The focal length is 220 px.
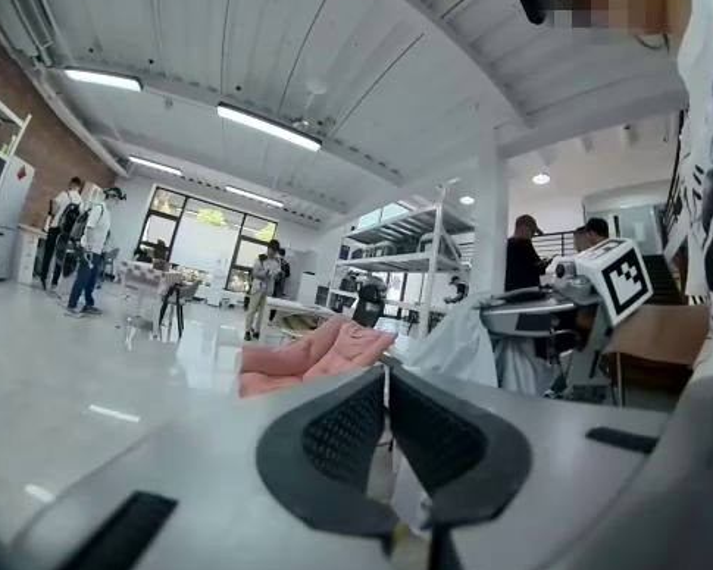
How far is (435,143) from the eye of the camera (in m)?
2.214

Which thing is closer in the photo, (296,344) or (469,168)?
(296,344)

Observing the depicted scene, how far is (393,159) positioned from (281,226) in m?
3.214

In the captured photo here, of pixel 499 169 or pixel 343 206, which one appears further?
pixel 343 206

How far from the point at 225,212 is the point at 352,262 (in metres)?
3.823

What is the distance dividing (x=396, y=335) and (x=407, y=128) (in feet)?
7.471

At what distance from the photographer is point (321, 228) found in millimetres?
5291

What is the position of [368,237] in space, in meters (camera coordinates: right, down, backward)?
(0.160, -0.673, -3.059)

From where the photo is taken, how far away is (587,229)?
1423 millimetres

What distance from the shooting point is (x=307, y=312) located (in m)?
2.588

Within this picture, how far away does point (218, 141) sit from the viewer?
2.914 m

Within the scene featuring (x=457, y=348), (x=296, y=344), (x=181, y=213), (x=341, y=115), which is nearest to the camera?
(x=457, y=348)

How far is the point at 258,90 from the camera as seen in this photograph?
5.965 ft

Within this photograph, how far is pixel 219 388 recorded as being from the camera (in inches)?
70.60

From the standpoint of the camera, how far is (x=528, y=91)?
1.113 m

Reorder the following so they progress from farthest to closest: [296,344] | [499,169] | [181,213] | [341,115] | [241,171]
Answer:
[181,213]
[241,171]
[341,115]
[499,169]
[296,344]

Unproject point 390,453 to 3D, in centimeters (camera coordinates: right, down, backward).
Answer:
(20.5, 118.3, -136.7)

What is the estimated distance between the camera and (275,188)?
4.113 m

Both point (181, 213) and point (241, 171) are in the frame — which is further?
point (181, 213)

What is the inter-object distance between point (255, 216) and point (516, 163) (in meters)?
8.495

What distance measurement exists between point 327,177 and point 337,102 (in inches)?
72.24

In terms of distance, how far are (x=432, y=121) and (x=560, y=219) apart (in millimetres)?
6745

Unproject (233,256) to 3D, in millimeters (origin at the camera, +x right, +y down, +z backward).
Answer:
(-2926, -619, -4935)
